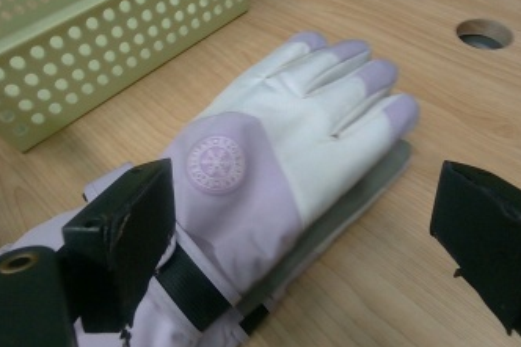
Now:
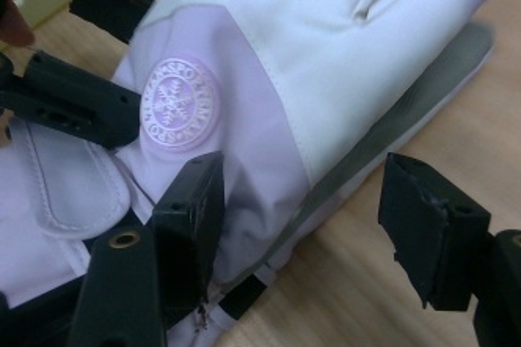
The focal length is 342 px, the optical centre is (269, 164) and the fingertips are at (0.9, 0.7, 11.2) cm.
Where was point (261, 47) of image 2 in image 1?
[276, 145]
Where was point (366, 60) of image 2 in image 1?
[337, 159]
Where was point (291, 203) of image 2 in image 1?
[289, 238]
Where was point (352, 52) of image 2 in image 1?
[329, 154]
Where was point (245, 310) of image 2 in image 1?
[251, 331]
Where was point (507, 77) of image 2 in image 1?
[424, 171]
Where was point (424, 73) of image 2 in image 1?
[370, 171]
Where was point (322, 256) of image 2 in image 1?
[304, 294]
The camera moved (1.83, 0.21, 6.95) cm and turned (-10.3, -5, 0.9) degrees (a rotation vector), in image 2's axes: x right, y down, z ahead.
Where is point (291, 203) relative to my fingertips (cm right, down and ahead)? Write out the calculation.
Same point in image 1: (289, 238)
Lens distortion: small
With the camera's turn undone = (289, 238) rotated by (10.3, 5, -0.9) degrees = (319, 175)
Shift in x = 319 − 291 = 28 px
Pixels from centre = 319 − 269 = 50 px
Depth = (focal length × move right − pixels from centre × move ahead) / shift = (342 × 1.83 − 50 × 6.95) / 28 = (625.86 − 347.5) / 28 = 278.36 / 28 = 9.9 cm
Right of the camera = (x − centre x) × depth / focal length = (291 − 269) × 9.9 / 342 = 0.6 cm
Down from the camera = (y − centre y) × depth / focal length = (203 − 164) × 9.9 / 342 = 1.1 cm
From the fingertips = (right, down, depth) − fingertips = (0.6, 1.1, 9.9) − (0.9, 0.7, 11.2) = (-0.3, 0.4, -1.3) cm
Is that point where the fingertips would close? yes
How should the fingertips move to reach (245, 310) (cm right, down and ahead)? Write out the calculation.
Same point in image 1: (251, 331)
Lens distortion: small
With the camera's turn undone = (251, 331) rotated by (10.3, 5, -0.9) degrees = (283, 260)
Shift in y = 260 − 310 = -50 px
Pixels from centre = 260 − 164 = 96 px
Depth = (focal length × move down − pixels from centre × move ahead) / shift = (342 × 0.21 − 96 × 6.95) / (-50) = (71.82 − 667.2) / (-50) = -595.38 / (-50) = 11.9 cm
Right of the camera = (x − centre x) × depth / focal length = (245 − 269) × 11.9 / 342 = -0.8 cm
Down from the camera = (y − centre y) × depth / focal length = (310 − 164) × 11.9 / 342 = 5.1 cm
From the fingertips = (right, down, depth) − fingertips = (-0.8, 5.1, 11.9) − (0.9, 0.7, 11.2) = (-1.7, 4.4, 0.7) cm
Is that point where the fingertips would close? no
